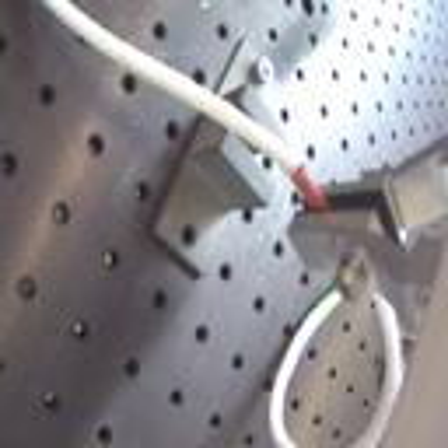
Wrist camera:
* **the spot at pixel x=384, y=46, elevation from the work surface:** 0.0 cm
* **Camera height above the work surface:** 13.7 cm
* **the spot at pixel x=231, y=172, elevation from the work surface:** 2.3 cm
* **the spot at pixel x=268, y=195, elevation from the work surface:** 2.7 cm
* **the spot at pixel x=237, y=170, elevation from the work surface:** 2.6 cm
